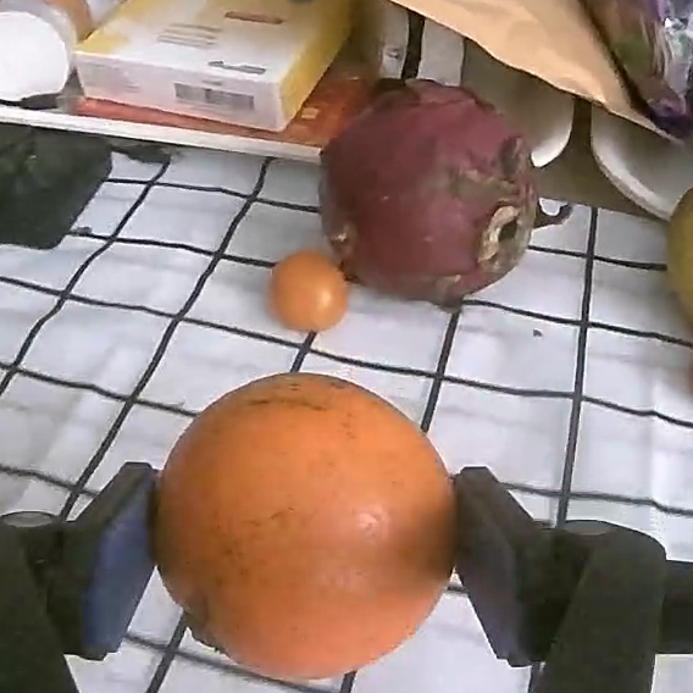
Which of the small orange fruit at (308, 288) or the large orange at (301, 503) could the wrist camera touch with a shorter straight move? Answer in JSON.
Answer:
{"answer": "the large orange"}
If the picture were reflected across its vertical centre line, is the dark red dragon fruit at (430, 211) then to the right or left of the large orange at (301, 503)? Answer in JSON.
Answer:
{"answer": "left"}
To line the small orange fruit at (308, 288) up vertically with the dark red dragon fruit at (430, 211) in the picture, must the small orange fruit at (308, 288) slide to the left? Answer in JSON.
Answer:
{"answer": "no"}
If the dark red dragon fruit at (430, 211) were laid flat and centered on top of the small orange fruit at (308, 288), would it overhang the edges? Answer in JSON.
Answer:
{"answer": "yes"}
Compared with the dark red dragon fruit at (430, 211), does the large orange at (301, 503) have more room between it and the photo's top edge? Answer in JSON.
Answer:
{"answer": "yes"}
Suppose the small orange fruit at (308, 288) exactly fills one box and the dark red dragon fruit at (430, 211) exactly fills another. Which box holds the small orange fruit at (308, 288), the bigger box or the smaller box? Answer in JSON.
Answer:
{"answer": "the smaller box"}
